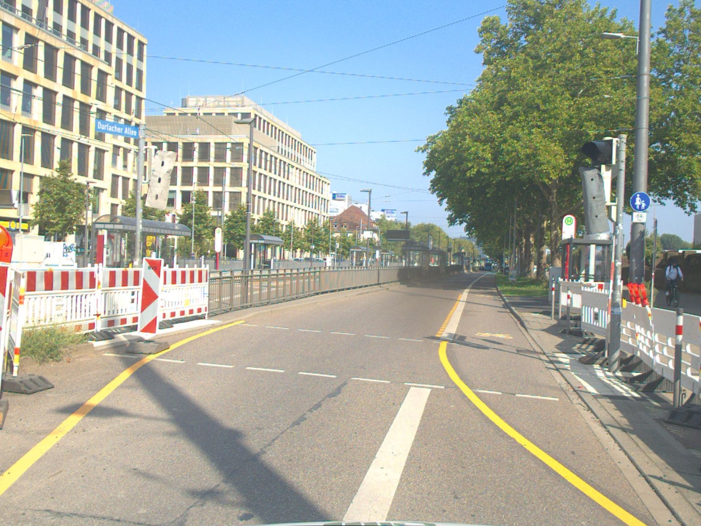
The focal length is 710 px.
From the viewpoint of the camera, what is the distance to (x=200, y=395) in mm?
8043

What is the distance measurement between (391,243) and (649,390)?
138 feet

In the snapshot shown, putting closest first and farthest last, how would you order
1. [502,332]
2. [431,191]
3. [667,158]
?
[502,332]
[667,158]
[431,191]

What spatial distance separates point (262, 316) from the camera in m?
17.2

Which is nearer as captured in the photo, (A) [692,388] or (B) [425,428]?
(B) [425,428]

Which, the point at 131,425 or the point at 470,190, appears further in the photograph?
the point at 470,190

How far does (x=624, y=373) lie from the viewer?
11.0 meters

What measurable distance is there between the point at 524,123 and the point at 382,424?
125 ft

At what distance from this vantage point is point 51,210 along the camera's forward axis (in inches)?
2099

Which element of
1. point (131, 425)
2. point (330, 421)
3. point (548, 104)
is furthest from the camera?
point (548, 104)

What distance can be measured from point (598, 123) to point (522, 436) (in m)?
33.0

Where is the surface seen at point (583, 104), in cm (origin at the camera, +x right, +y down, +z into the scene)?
(1209, -783, 3686)

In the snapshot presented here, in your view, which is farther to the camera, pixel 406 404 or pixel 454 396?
pixel 454 396

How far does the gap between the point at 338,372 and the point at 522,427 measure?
3.56 m

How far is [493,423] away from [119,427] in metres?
3.73

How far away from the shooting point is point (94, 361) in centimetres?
969

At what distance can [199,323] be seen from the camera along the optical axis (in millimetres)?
15360

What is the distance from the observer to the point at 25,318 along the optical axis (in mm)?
7364

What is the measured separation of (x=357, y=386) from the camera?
9.21 m

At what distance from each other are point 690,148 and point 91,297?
37.5 meters

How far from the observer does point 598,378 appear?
10923mm

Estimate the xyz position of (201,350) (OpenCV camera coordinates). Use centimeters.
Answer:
(-244, 137, 1157)

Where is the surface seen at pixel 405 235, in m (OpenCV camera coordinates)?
(3.89, -1.85, 50.39)
